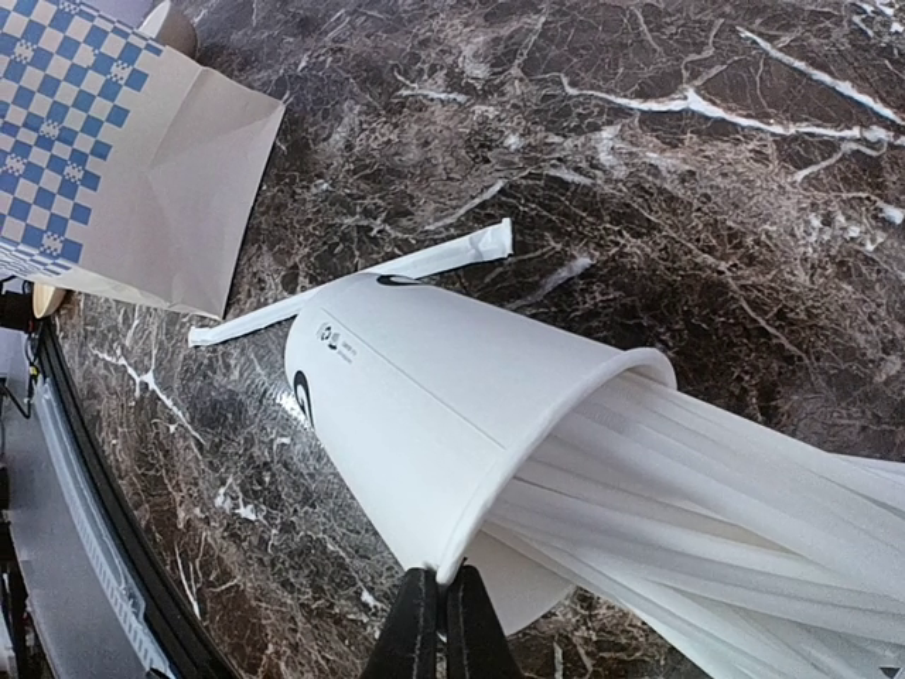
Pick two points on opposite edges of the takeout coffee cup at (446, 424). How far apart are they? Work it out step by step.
Actual size ≈ 6.6 cm
Edge pixels: (386, 543), (505, 311)
Size in the image = √((505 - 386)² + (543 - 311)²) = 261 px
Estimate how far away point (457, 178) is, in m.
0.21
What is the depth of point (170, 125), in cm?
24.3
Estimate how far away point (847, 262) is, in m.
0.12
